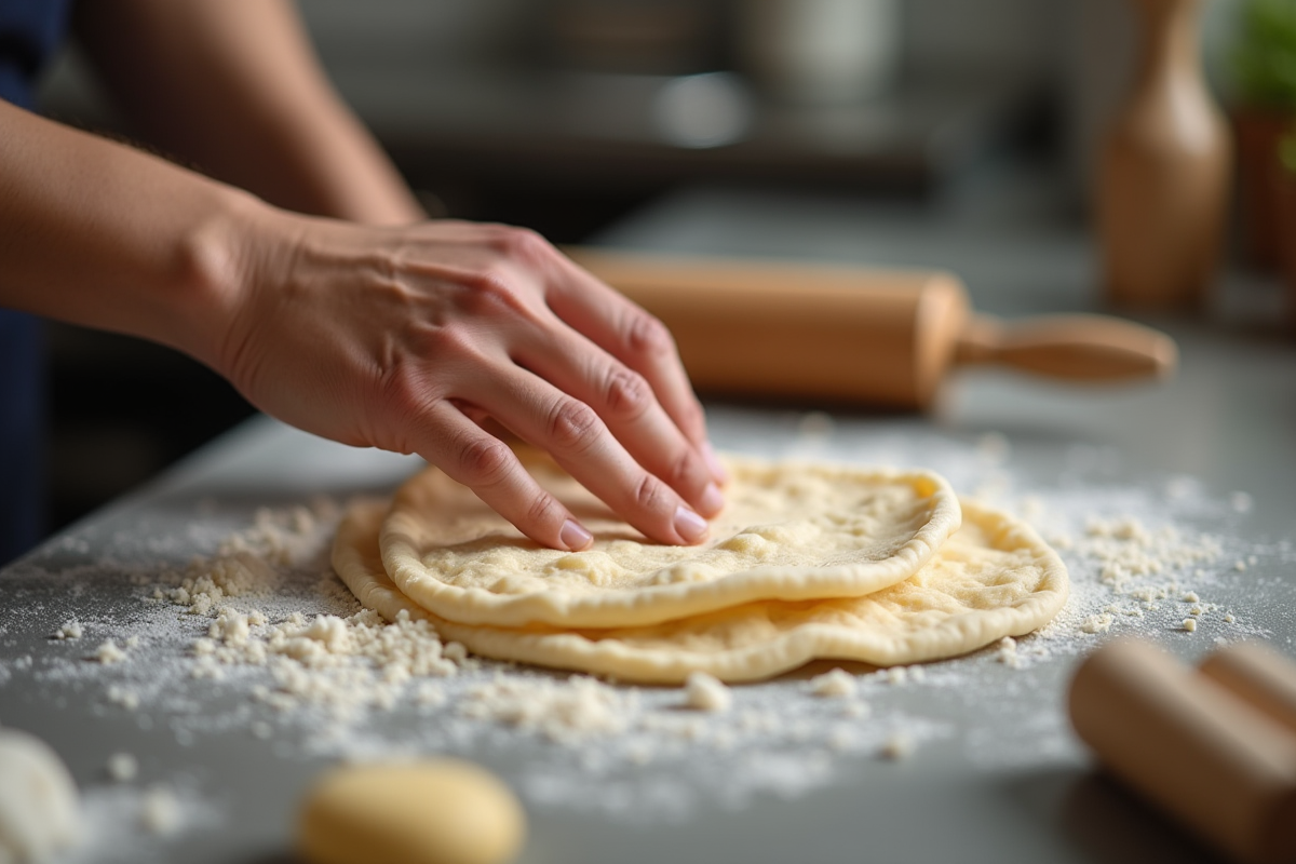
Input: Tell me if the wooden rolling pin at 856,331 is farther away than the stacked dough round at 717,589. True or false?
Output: True
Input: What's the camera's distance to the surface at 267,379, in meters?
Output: 0.666 meters
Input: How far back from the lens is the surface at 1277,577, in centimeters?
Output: 66.9 centimeters
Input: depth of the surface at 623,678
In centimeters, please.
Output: 59.2 centimeters
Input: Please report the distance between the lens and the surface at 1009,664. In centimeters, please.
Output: 60.2 centimeters
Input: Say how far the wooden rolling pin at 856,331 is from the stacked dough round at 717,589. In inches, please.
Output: 10.5 inches
